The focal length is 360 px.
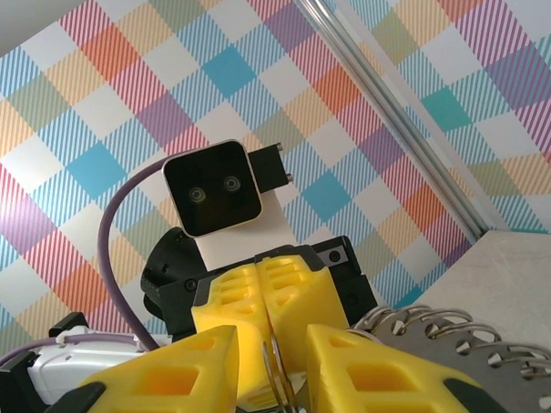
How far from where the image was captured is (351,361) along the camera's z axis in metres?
0.071

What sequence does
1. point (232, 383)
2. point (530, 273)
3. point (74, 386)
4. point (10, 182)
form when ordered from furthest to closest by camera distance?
point (10, 182) → point (530, 273) → point (74, 386) → point (232, 383)

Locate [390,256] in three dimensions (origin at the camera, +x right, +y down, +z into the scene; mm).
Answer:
(269, 117, 847)

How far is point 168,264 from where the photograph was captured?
24.4 cm

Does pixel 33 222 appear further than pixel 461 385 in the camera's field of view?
Yes

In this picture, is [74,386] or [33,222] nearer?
[74,386]

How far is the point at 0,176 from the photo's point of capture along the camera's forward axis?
0.684 metres

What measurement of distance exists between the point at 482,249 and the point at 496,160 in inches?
7.93

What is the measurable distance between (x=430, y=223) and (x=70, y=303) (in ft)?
2.686

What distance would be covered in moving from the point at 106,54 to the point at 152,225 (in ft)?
1.202

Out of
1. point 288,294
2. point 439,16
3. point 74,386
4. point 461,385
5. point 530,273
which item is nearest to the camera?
point 461,385

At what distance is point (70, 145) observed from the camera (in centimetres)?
71.0

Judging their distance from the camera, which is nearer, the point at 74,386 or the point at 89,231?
the point at 74,386

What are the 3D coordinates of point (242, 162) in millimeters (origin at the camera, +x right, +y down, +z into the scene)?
(-16, -22, 176)

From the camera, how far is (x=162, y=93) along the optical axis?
29.41 inches

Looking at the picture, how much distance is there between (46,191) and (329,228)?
0.597 metres

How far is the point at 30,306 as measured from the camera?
692 millimetres

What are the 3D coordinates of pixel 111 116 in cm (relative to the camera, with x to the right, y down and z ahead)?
(-33.8, -18.5, 72.6)

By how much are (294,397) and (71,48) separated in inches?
32.84

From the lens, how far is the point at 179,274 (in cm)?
24.3

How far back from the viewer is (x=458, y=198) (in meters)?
0.856

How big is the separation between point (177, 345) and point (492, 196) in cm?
85.6

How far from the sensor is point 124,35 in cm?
73.2
